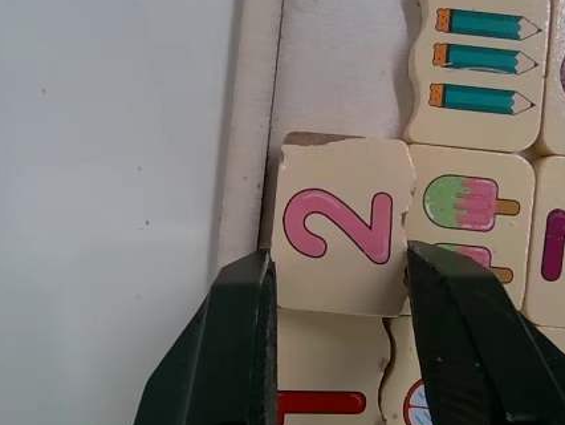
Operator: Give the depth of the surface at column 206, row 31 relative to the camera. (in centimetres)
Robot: 10.9 centimetres
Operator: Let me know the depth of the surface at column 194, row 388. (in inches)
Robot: 2.5 inches
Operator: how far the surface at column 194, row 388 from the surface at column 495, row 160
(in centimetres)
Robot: 7.6 centimetres
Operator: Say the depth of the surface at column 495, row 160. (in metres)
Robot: 0.106 metres
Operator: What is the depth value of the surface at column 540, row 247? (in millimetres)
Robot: 106 millimetres
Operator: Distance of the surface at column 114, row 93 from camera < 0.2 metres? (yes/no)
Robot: yes
